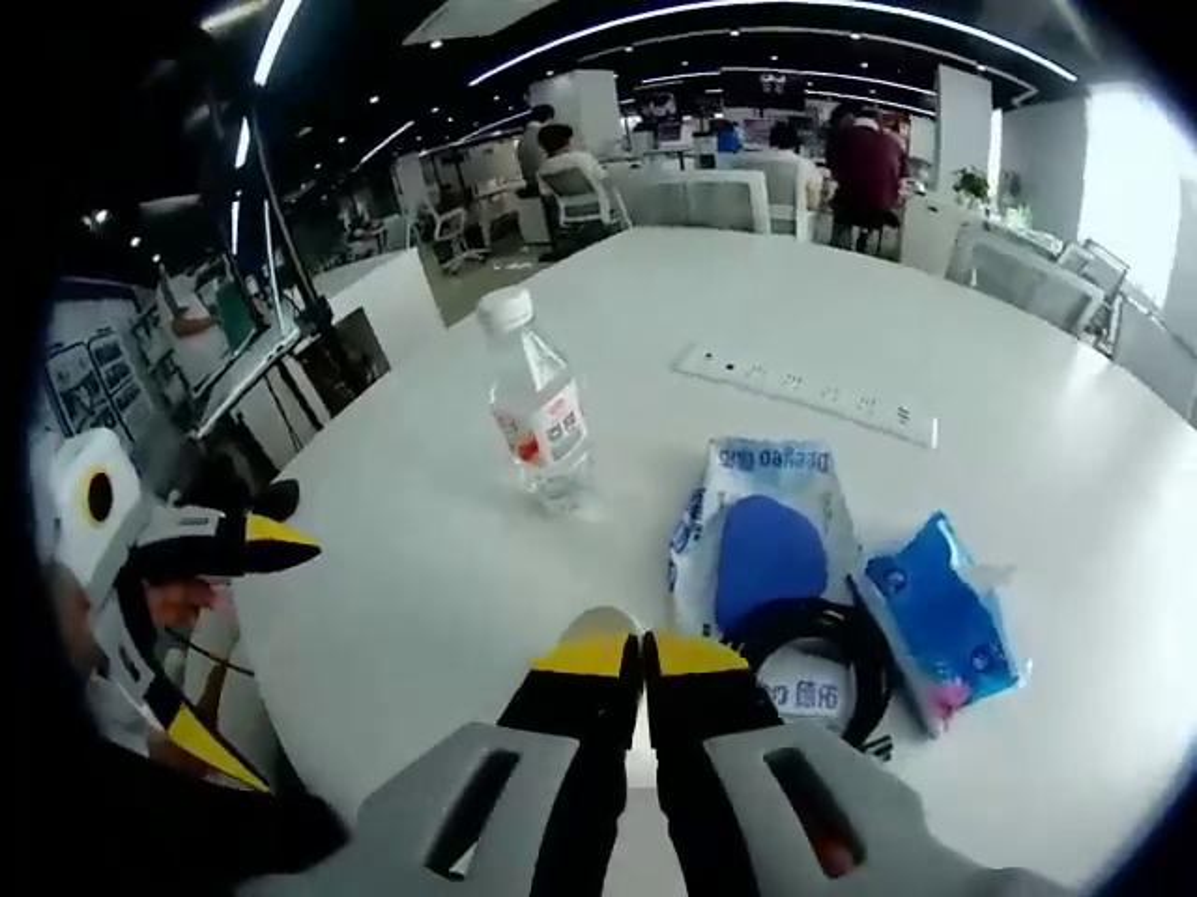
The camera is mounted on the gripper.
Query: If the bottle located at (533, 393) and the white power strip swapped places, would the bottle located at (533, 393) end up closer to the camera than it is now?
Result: no
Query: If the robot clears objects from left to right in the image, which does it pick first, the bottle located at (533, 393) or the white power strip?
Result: the bottle
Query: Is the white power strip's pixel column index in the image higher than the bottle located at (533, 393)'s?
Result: yes
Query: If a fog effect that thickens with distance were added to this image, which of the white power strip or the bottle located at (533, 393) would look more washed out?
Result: the white power strip
